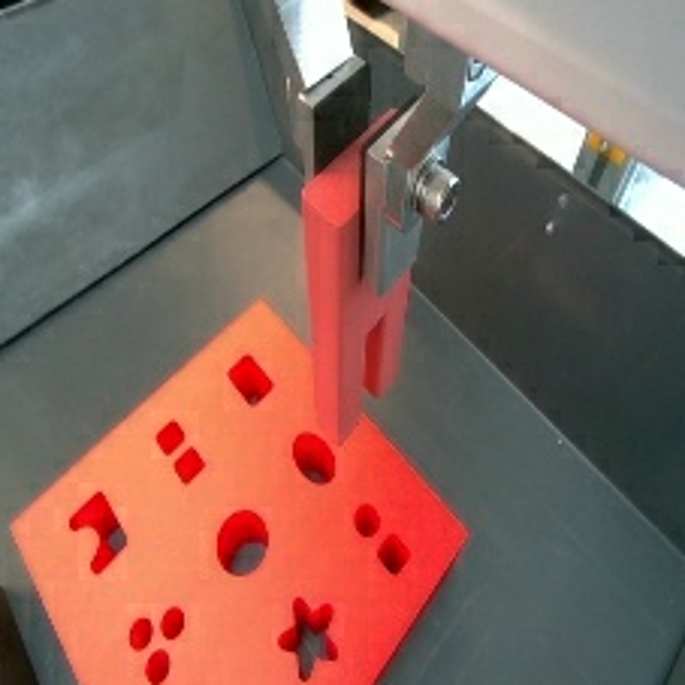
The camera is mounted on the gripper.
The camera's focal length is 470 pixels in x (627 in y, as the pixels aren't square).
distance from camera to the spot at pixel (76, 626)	0.296 metres
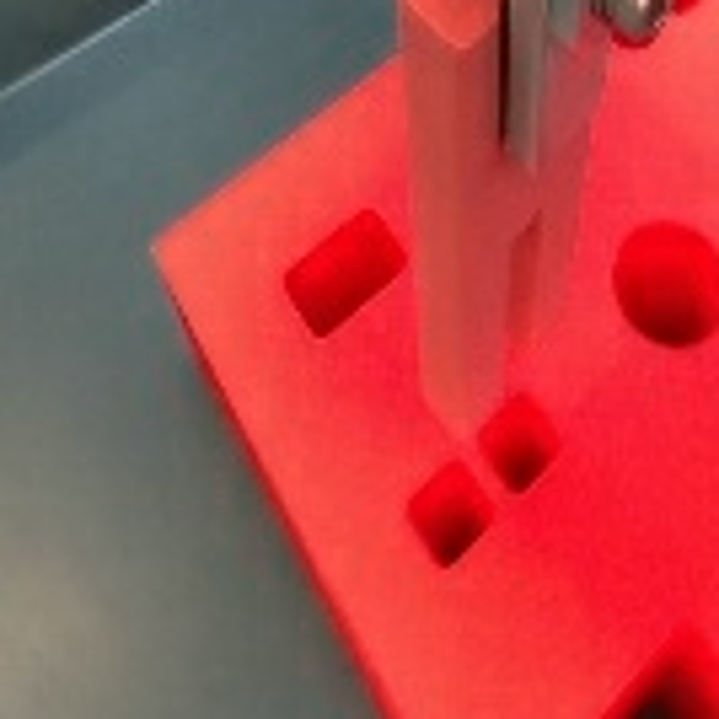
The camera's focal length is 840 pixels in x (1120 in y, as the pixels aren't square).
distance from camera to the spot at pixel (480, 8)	0.125 metres
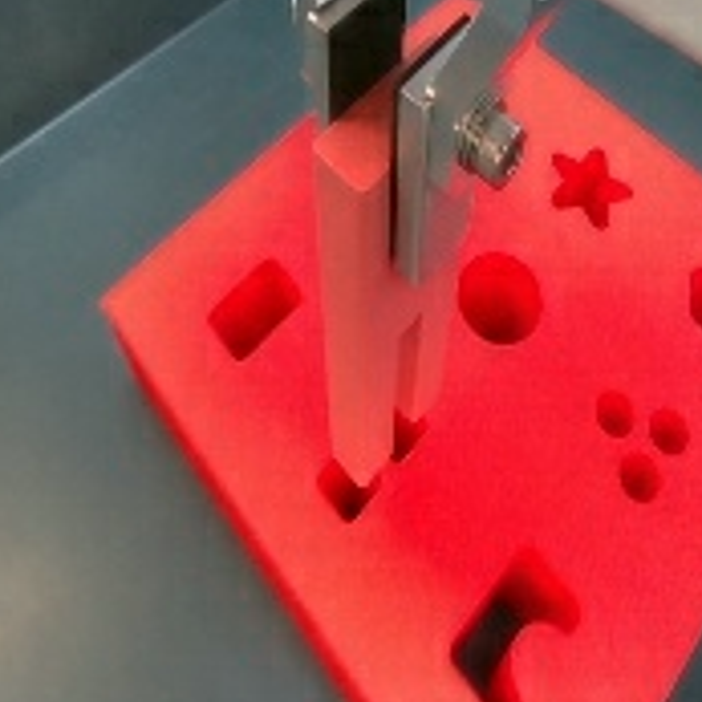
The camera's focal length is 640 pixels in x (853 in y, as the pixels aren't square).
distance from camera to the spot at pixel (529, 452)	0.232 metres
